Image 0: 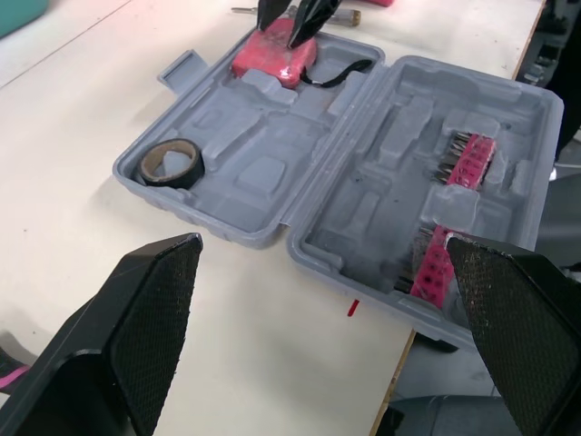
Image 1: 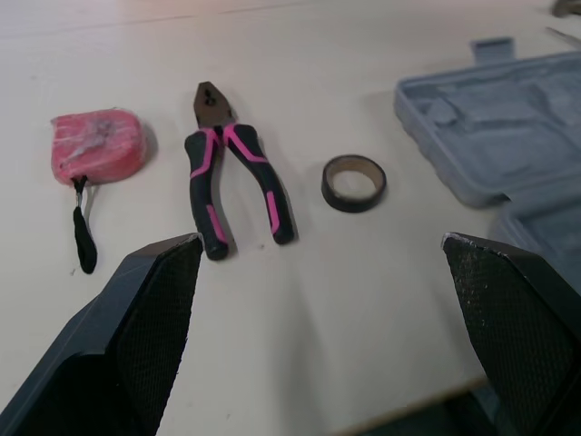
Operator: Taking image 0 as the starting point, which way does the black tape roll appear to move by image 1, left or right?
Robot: right
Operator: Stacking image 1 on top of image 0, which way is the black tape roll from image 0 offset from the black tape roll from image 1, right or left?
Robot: left
